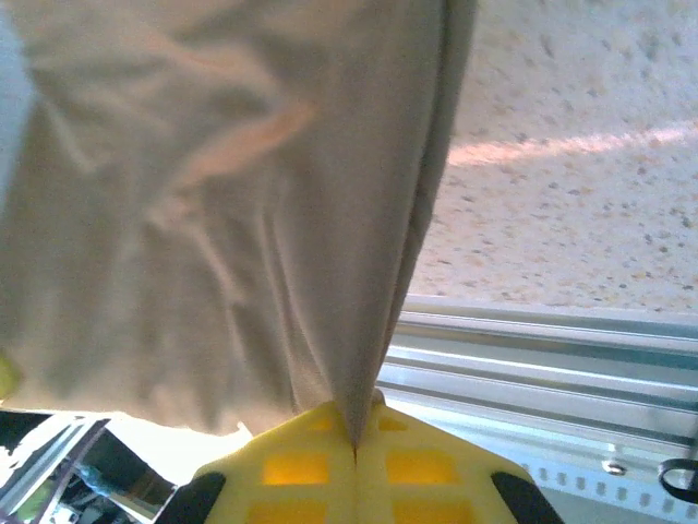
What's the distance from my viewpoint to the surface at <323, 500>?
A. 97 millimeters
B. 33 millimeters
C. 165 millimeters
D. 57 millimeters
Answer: D. 57 millimeters
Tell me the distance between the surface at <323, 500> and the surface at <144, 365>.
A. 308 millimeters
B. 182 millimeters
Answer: B. 182 millimeters
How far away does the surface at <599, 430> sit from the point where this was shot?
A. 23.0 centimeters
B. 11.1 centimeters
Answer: A. 23.0 centimeters
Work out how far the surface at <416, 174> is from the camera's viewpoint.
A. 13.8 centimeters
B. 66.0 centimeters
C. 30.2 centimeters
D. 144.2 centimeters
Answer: A. 13.8 centimeters
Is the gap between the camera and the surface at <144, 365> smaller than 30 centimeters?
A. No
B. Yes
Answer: B. Yes
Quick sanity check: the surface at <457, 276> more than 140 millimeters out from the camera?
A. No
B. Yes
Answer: B. Yes
